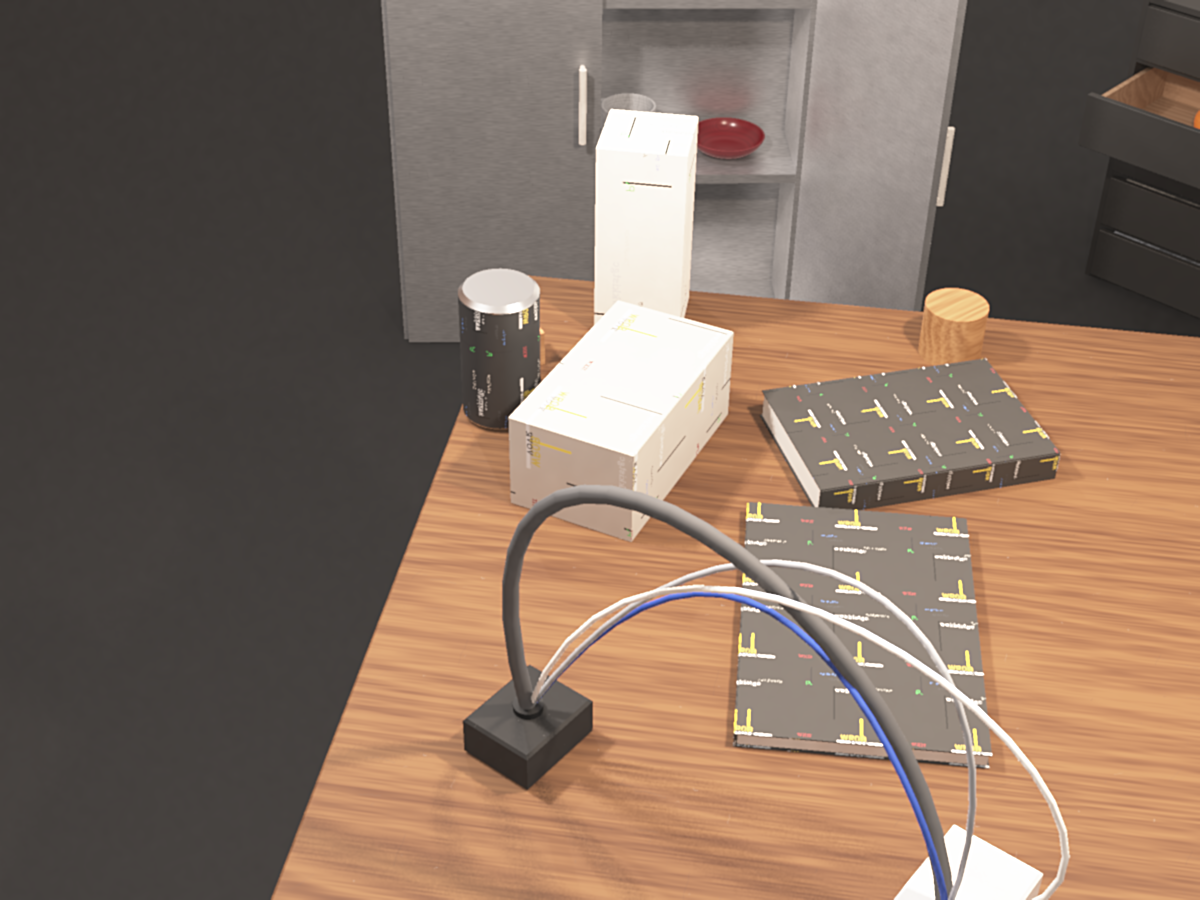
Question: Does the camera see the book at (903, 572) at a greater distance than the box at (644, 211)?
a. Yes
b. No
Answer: b.

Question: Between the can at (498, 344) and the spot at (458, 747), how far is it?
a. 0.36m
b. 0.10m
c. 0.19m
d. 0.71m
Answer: a.

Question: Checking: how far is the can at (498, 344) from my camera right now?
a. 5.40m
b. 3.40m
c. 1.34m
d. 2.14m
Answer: c.

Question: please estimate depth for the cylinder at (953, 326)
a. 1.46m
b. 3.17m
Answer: a.

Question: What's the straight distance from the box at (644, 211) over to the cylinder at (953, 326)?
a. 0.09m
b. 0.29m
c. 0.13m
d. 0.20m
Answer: b.

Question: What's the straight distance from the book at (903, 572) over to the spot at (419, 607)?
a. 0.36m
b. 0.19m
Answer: a.

